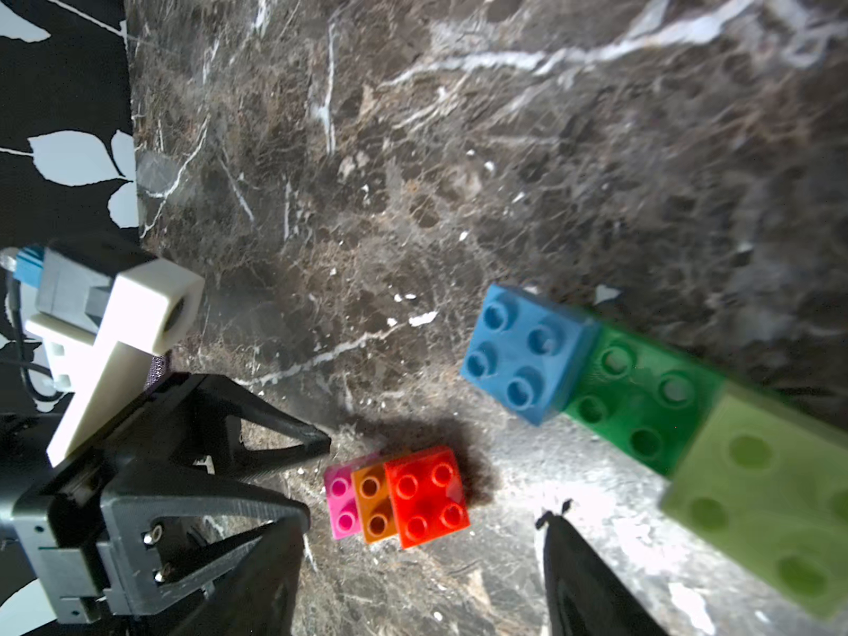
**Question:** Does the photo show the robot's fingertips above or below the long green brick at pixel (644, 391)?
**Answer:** below

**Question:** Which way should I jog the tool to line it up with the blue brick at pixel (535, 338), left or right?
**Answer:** right

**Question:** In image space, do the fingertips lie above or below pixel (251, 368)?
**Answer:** below

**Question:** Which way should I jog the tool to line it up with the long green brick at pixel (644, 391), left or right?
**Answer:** right

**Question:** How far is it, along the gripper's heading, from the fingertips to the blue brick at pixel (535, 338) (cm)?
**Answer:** 3cm

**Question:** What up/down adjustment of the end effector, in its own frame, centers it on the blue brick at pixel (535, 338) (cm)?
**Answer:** up by 4cm

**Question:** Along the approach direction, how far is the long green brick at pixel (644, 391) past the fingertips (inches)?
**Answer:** 1in

